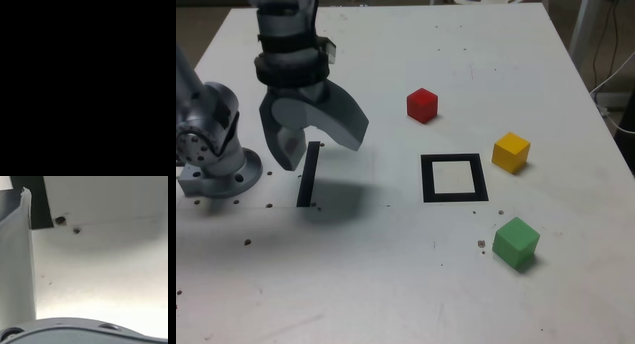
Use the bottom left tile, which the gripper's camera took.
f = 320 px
Length of the straight line joining the spot at pixel 85,195 and the spot at pixel 153,283?
Options: 108 millimetres | 197 millimetres | 359 millimetres

108 millimetres

Please report the distance between the lens and the spot at pixel 72,312.
Options: 297 millimetres | 670 millimetres | 446 millimetres | 198 millimetres

297 millimetres

What's the distance to the spot at pixel 85,195 from the camera position?
Options: 426 millimetres | 200 millimetres | 292 millimetres | 622 millimetres

200 millimetres

how far between the spot at pixel 63,241 and the spot at pixel 72,312
Options: 91 millimetres | 52 millimetres | 29 millimetres

91 millimetres

Estimate, in the real 3D scene, the distance from the spot at pixel 139,241 to the spot at pixel 70,312.
Options: 217 millimetres | 99 millimetres

99 millimetres

